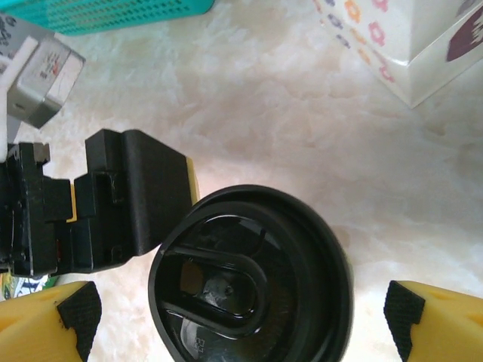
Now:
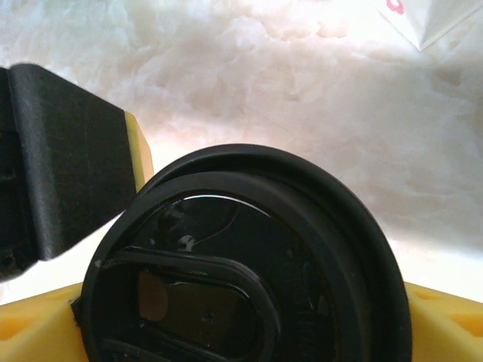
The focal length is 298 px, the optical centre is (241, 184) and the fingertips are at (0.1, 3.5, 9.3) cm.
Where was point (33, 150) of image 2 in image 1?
[135, 183]
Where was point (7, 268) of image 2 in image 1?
[119, 257]
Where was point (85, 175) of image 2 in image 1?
[163, 200]
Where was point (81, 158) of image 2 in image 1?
[161, 188]
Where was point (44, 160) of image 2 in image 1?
[141, 189]
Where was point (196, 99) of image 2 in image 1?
[231, 145]
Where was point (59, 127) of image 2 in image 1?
[149, 168]
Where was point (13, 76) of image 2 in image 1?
[125, 137]
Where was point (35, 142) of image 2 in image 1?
[136, 178]
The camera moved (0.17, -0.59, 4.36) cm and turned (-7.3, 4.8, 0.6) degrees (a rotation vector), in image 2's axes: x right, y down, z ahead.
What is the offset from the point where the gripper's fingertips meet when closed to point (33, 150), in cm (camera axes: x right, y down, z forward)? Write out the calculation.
Same point in image 1: (135, 183)
Lens distortion: small
Without the rotation = (135, 183) rotated by (7.3, -4.8, -0.6) degrees = (105, 145)
Disparity in x = 105 - 33 = 72 px
Pixels from centre = 105 - 241 = -136 px
Depth = (focal length × move right - pixels from centre × move ahead) / disparity = (298 × 0.17 - (-136) × 4.36) / 72 = (50.66 - (-592.96)) / 72 = 643.62 / 72 = 8.9 cm
Right of the camera = (x - centre x) × depth / focal length = (33 - 241) × 8.9 / 298 = -6.2 cm
Down from the camera = (y - centre y) × depth / focal length = (150 - 184) × 8.9 / 298 = -1.0 cm
Offset = (right, down, depth) - fingertips = (-6.2, -1.0, 8.9) - (0.1, 3.5, 9.3) = (-6.3, -4.5, -0.4) cm
Between the fingers? no
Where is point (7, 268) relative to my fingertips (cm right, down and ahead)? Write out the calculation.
Same point in image 1: (119, 257)
Lens distortion: small
Without the rotation = (119, 257) rotated by (7.3, -4.8, -0.6) degrees = (93, 221)
Disparity in x = 93 - 7 = 86 px
Pixels from centre = 93 - 241 = -148 px
Depth = (focal length × move right - pixels from centre × move ahead) / disparity = (298 × 0.17 - (-148) × 4.36) / 86 = (50.66 - (-645.28)) / 86 = 695.94 / 86 = 8.1 cm
Right of the camera = (x - centre x) × depth / focal length = (7 - 241) × 8.1 / 298 = -6.4 cm
Down from the camera = (y - centre y) × depth / focal length = (268 - 184) × 8.1 / 298 = 2.3 cm
Offset = (right, down, depth) - fingertips = (-6.4, 2.3, 8.1) - (0.1, 3.5, 9.3) = (-6.5, -1.2, -1.2) cm
Between the fingers? no
